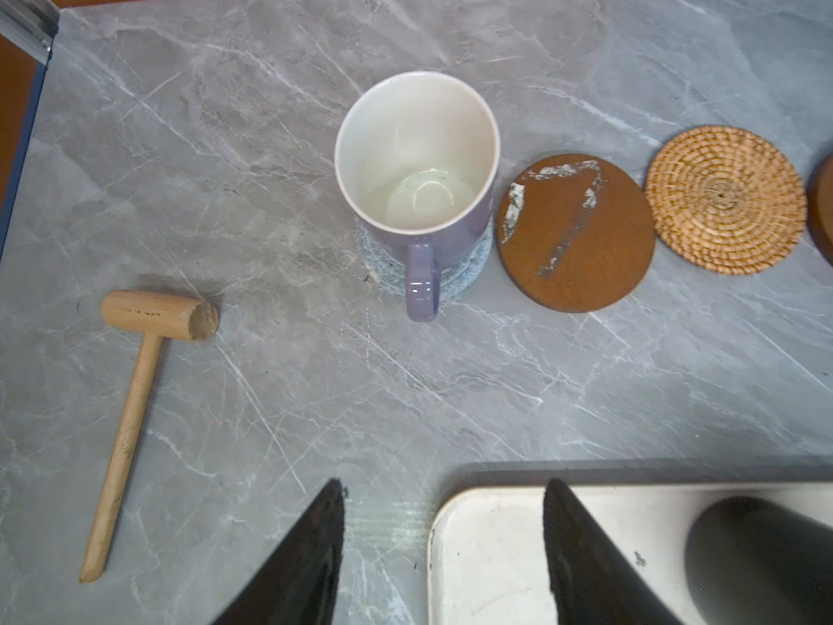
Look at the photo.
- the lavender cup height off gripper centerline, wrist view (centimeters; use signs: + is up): +6.4
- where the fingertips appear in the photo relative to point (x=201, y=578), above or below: above
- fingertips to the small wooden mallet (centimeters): 25.4
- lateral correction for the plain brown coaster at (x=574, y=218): right
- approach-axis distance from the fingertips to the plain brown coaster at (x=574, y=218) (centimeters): 19.1
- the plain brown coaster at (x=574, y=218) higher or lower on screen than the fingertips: higher
